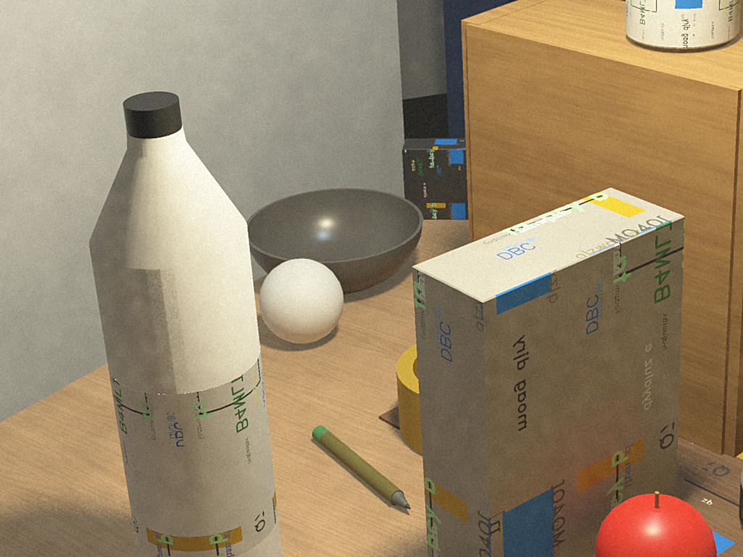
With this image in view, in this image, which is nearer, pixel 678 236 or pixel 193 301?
pixel 193 301

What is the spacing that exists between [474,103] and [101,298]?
1.175 ft

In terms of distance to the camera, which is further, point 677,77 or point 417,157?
point 417,157

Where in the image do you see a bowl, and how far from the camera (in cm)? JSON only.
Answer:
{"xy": [338, 233], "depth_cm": 136.6}

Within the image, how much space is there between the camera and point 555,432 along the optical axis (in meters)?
0.887

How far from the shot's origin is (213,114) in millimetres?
1426

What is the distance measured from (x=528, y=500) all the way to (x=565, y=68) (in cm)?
29.9

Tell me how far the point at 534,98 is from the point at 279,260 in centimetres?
29.0

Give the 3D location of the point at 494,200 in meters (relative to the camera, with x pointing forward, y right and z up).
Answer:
(1.116, 0.089, 0.057)

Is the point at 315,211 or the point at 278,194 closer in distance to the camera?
the point at 315,211

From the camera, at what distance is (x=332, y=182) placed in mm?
1586

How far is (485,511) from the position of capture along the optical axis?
87.7 centimetres

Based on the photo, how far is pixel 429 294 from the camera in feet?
2.796

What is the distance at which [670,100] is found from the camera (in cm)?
96.4

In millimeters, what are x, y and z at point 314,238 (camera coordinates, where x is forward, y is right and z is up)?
(1362, -50, 35)

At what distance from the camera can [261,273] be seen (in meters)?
1.533

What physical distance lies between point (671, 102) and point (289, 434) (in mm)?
358

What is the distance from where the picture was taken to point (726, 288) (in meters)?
0.983

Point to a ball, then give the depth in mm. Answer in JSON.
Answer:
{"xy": [301, 301], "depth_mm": 1180}
